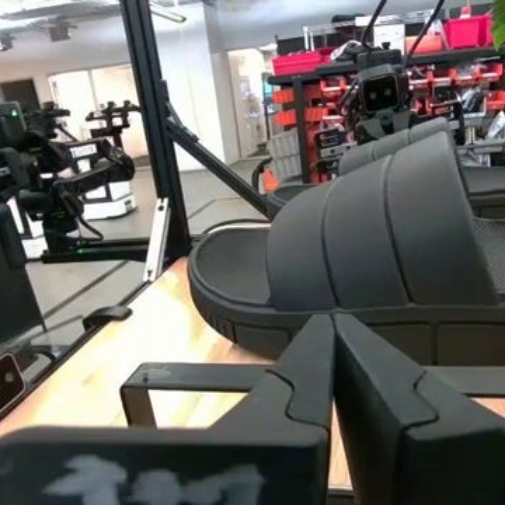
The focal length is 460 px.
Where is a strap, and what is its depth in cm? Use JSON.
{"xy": [372, 240], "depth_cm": 16.5}
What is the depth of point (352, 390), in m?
0.081
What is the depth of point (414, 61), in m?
1.968
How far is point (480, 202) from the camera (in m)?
0.281
